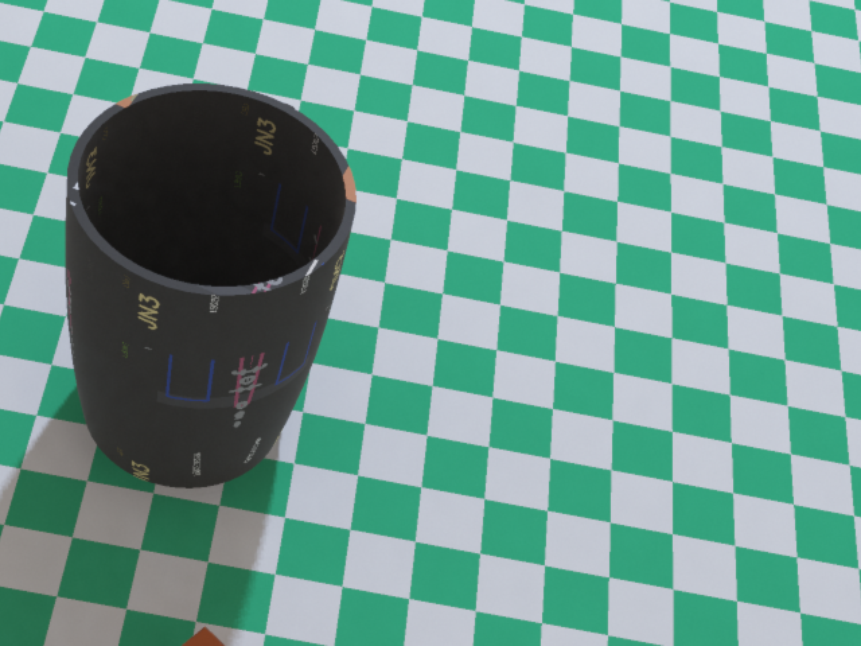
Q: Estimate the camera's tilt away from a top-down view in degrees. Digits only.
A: 41
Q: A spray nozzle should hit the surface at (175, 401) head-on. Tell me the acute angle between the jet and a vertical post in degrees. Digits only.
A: 86
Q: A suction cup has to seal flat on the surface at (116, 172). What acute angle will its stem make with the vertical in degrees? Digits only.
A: 89
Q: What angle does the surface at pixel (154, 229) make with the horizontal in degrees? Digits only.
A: 86
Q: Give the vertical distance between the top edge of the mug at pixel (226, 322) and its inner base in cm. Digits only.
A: 10.7
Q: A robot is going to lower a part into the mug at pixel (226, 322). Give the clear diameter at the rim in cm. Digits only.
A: 8.0
